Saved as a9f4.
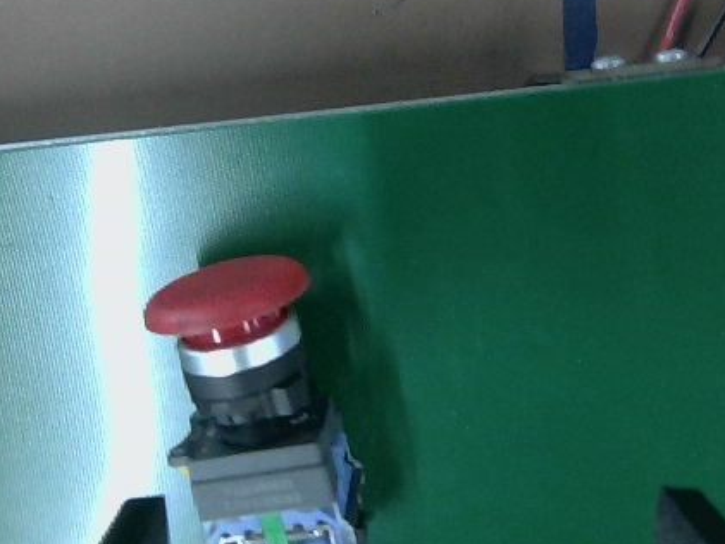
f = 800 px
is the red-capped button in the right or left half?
Left.

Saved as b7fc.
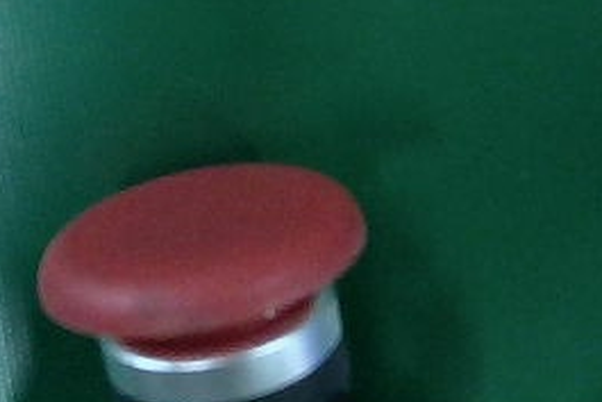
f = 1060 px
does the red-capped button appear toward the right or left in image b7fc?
Left.

